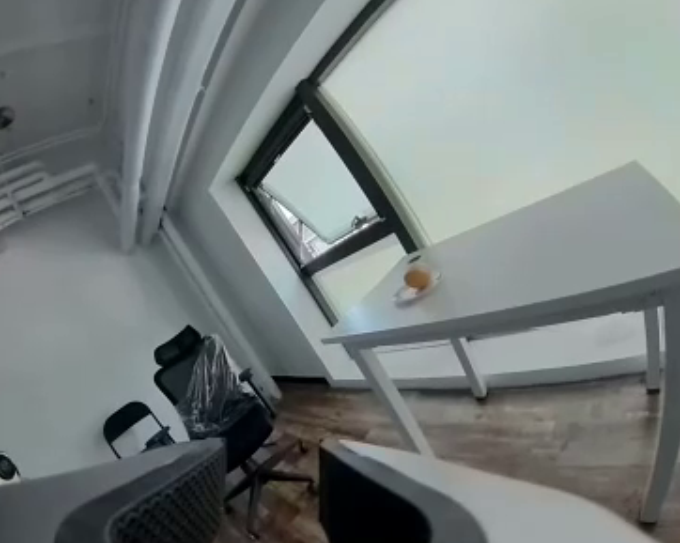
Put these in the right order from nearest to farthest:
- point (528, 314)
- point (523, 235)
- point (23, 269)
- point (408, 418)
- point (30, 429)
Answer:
point (528, 314), point (523, 235), point (408, 418), point (30, 429), point (23, 269)

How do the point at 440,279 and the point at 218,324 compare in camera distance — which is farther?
the point at 218,324

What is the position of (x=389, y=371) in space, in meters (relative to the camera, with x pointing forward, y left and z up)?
(1.813, -0.339, -0.638)

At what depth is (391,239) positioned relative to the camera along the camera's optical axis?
1649 millimetres

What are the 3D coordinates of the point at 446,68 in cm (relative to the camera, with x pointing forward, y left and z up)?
(110.9, -48.8, 86.0)

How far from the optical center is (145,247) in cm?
233.6

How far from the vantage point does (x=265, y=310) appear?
87.99 inches

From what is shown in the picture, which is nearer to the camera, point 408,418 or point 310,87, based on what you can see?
point 408,418

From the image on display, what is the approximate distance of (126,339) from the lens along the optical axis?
1988 millimetres

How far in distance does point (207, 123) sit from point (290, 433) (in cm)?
215.2

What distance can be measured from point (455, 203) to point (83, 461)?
3219 mm

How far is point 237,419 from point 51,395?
5.916 feet

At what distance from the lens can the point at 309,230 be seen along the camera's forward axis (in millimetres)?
2266

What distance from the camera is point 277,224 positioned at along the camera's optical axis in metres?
2.103

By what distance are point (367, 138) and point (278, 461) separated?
6.011 ft

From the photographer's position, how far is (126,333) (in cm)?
200.2

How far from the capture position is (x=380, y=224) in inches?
62.22

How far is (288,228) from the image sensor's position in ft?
7.106

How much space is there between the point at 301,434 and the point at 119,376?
5.420ft

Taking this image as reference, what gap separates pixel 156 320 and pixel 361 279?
6.132ft

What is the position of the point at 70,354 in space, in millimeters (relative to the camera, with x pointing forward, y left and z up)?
(1626, 2217, -675)

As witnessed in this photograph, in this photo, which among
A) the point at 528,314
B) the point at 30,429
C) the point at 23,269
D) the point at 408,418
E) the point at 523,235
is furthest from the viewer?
the point at 23,269

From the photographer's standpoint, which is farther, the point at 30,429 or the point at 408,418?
the point at 30,429
